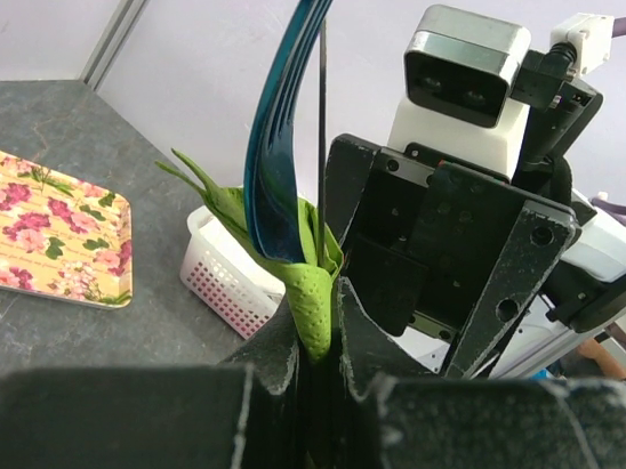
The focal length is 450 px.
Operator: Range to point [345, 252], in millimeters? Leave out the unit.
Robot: 209
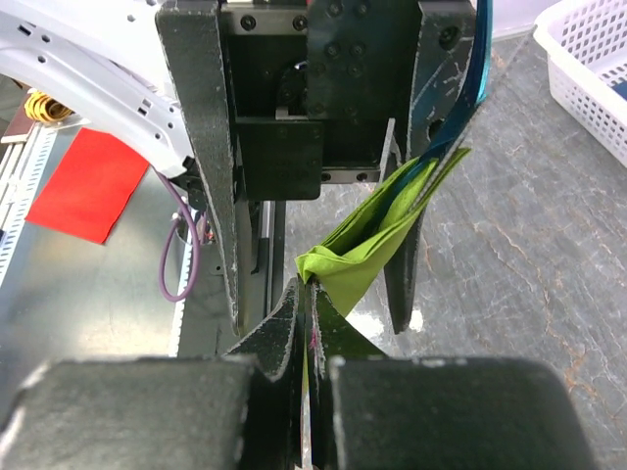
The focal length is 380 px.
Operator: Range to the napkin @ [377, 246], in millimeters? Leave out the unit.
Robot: 130
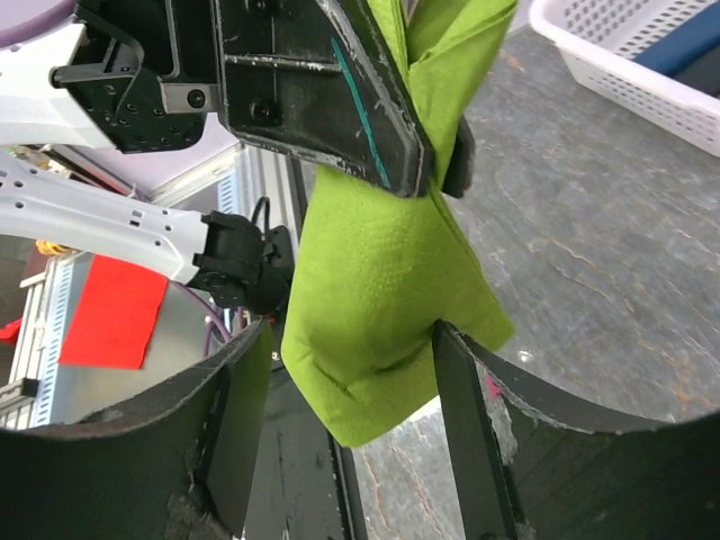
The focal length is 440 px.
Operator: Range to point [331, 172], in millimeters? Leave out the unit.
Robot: 129
